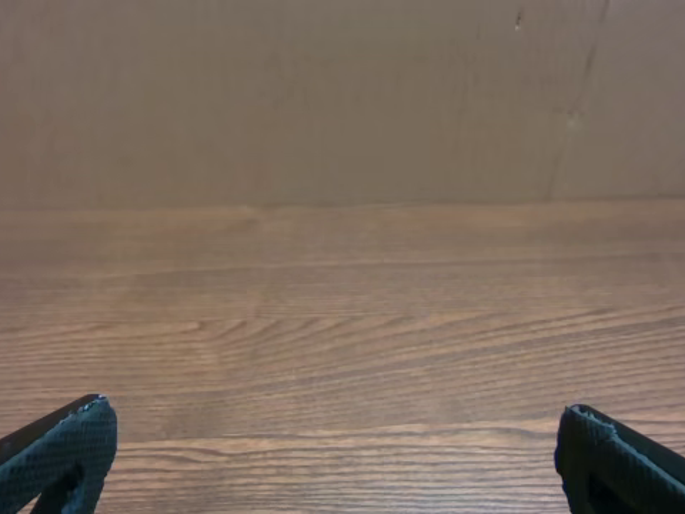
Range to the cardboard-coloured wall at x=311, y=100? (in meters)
approx. 0.545m
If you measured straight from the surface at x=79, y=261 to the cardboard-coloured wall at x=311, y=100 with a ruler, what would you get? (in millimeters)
approx. 311mm
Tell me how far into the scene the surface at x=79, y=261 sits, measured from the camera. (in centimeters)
approx. 47.9cm
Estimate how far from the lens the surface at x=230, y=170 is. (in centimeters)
approx. 58.4cm
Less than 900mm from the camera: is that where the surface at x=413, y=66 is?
yes
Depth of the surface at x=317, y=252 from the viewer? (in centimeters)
approx. 50.6cm
